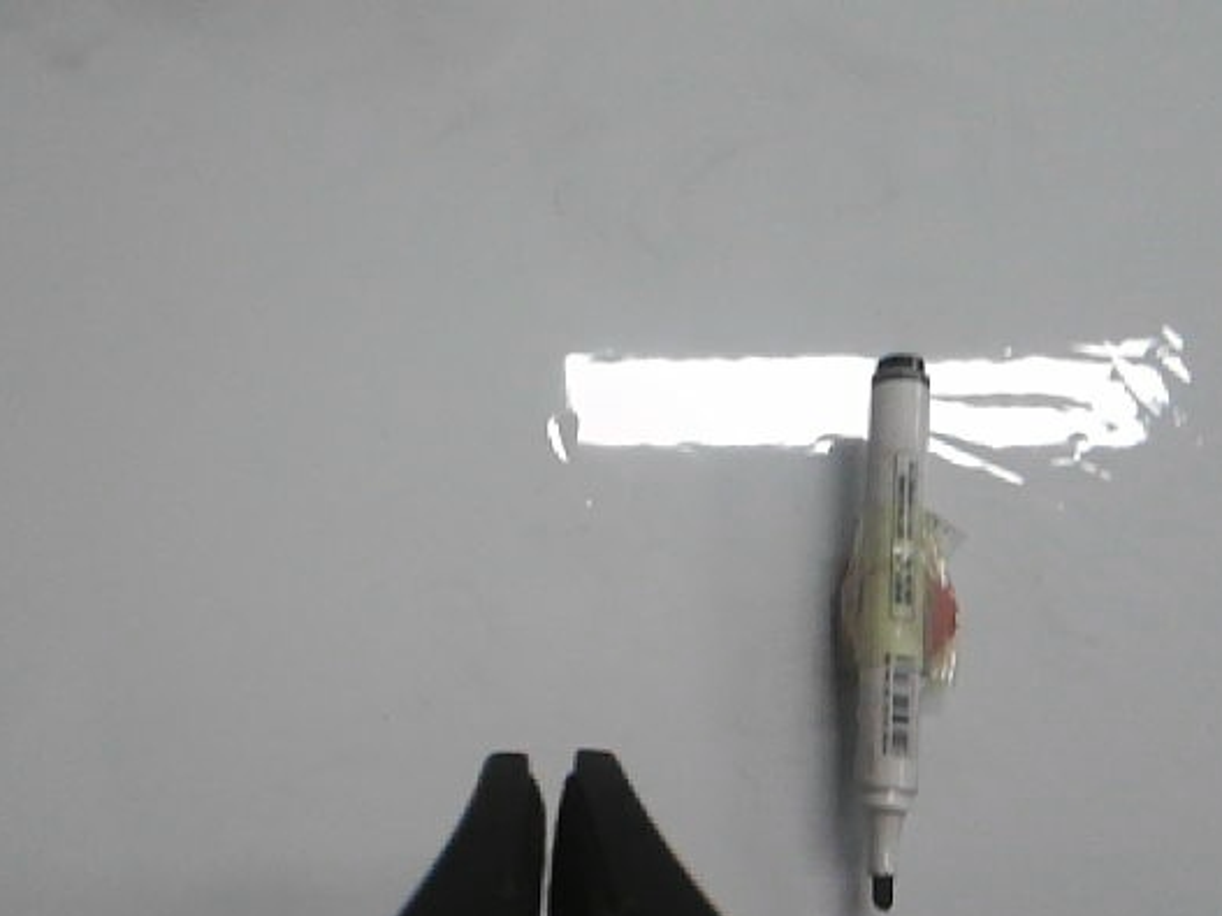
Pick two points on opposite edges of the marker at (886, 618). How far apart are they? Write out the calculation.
Physical size ≈ 14.0 cm
Endpoints: (882, 907), (890, 355)
Apparent size = √((890 - 882)² + (907 - 355)²) = 552 px
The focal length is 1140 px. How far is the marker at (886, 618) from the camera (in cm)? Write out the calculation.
Depth = focal length · physical size / apparent size = 1140 · 14.0 / 552 = 28.9 cm
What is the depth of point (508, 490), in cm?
31.8
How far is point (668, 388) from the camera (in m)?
0.333
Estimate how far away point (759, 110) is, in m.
0.372
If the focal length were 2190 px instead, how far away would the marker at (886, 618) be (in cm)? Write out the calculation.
Depth = focal length · physical size / apparent size = 2190 · 14.0 / 552 = 55.5 cm
